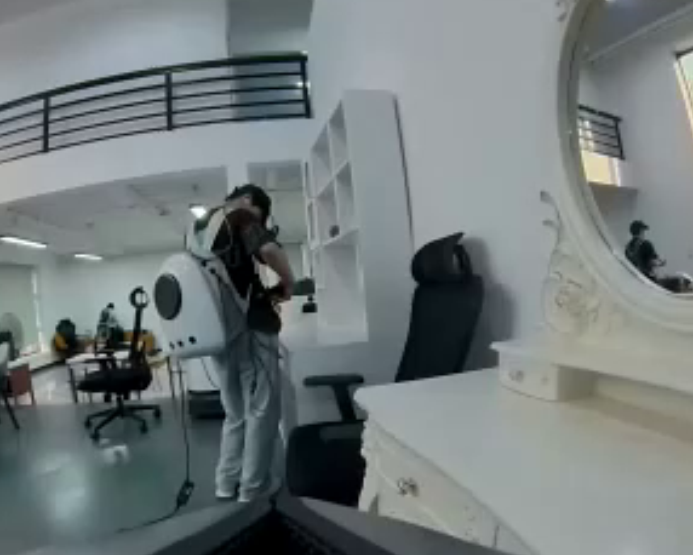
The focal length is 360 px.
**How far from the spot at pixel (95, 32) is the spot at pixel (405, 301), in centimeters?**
Approximately 487 cm.

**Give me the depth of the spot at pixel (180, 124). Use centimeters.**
Approximately 363 cm.

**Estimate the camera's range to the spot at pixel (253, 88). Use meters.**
Approximately 3.86 m.

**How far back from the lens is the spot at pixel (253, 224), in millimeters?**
Approximately 1404 mm.

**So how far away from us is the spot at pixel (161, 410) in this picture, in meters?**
Approximately 2.92 m.

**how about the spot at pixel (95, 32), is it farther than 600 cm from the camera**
No.

